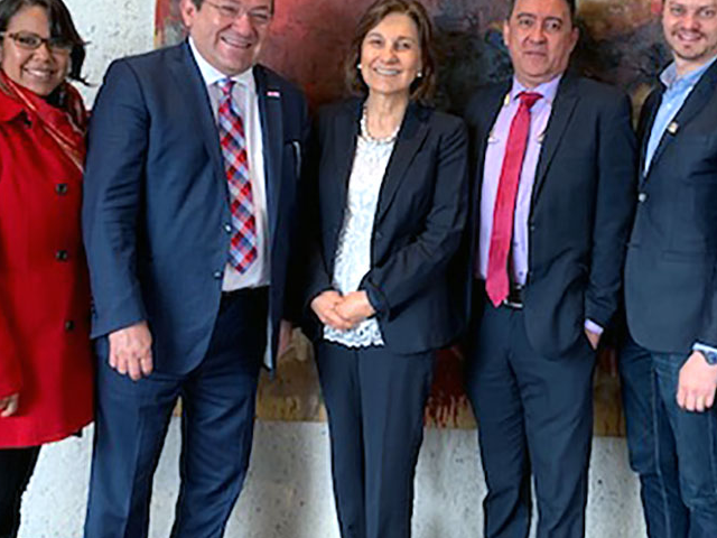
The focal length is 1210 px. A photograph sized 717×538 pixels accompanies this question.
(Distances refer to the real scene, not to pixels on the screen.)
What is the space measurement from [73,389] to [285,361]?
2.52 ft

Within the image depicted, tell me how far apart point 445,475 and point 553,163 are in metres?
1.09

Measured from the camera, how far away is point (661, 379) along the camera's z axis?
2951mm

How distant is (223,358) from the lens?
3056 mm

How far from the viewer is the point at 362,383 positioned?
9.71ft

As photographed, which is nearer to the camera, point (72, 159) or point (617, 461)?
point (72, 159)

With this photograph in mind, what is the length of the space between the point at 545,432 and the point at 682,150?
2.59 ft

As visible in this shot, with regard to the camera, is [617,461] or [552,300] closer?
[552,300]

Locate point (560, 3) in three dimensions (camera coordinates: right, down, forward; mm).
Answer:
(510, -670, 3026)

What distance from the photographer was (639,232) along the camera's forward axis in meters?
2.91

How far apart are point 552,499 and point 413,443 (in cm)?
40

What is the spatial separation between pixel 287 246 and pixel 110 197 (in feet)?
1.46

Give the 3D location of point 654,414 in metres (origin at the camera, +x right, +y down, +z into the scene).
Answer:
(0.76, 0.37, 3.03)

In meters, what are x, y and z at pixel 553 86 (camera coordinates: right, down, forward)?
(0.50, -0.47, 3.07)

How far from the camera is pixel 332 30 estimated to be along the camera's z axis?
345 centimetres

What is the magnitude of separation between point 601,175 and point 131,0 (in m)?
1.47

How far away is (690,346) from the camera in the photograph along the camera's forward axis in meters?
2.84

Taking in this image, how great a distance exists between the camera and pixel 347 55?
10.7 feet

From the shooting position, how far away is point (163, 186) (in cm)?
290

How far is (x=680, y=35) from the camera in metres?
2.86
